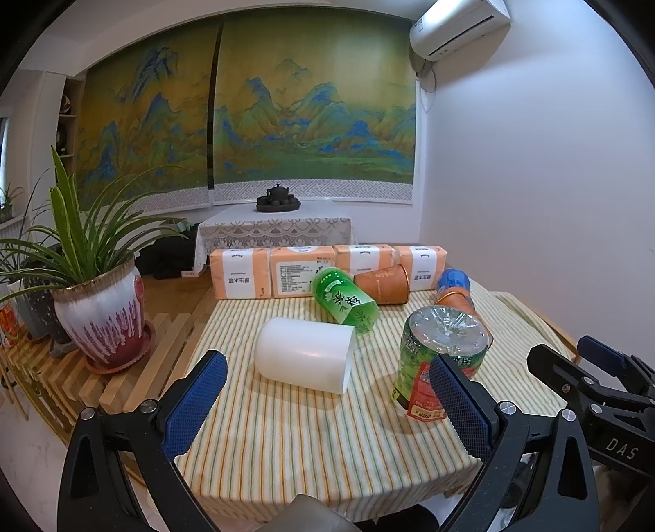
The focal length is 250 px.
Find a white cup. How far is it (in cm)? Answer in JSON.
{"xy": [305, 354], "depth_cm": 23.1}
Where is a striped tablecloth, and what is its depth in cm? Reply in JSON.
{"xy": [311, 442], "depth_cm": 19.9}
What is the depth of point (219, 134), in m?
1.442
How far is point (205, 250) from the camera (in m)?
1.084
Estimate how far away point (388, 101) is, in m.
1.475
